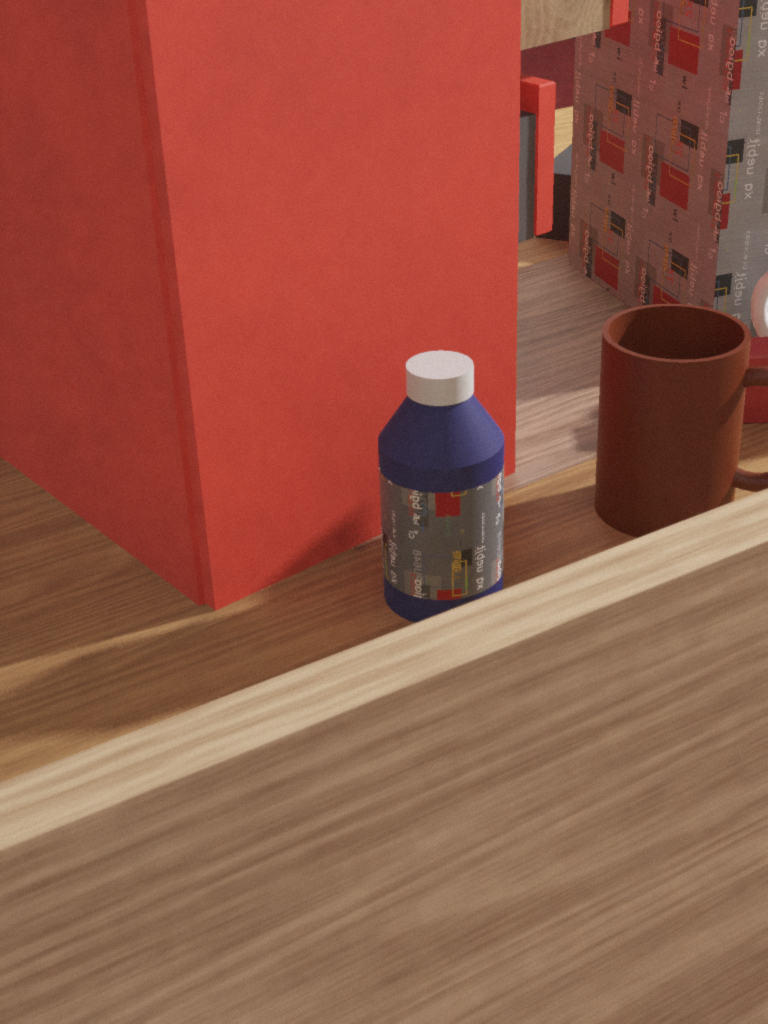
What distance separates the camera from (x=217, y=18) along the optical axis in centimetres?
57.2

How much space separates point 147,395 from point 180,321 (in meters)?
0.055

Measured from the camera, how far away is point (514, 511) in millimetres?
764

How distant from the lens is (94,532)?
0.760 m

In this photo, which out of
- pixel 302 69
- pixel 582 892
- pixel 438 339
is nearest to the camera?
pixel 582 892

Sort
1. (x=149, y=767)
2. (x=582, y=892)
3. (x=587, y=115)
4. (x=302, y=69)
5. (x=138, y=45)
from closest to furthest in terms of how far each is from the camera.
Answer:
1. (x=149, y=767)
2. (x=582, y=892)
3. (x=138, y=45)
4. (x=302, y=69)
5. (x=587, y=115)

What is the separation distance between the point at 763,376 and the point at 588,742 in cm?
37.5

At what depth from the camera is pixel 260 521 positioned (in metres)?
0.689

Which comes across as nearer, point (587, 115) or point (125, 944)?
point (125, 944)

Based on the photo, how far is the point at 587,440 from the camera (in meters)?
0.829

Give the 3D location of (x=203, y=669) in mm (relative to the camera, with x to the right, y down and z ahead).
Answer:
(-82, 71, 652)

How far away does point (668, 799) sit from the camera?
0.402 metres

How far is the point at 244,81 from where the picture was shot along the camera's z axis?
59.1 cm

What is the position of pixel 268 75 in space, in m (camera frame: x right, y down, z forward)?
(-0.048, -0.181, 0.598)

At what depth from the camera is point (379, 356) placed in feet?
2.294

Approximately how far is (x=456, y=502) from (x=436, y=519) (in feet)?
0.040

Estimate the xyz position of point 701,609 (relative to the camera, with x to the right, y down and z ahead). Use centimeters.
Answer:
(8.2, 2.5, 37.4)

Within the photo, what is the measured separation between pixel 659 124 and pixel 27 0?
0.439 meters

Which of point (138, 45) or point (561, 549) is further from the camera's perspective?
point (561, 549)

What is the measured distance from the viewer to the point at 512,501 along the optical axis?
773 millimetres

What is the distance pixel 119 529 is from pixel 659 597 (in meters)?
0.430

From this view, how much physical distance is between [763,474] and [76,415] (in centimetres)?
35.0
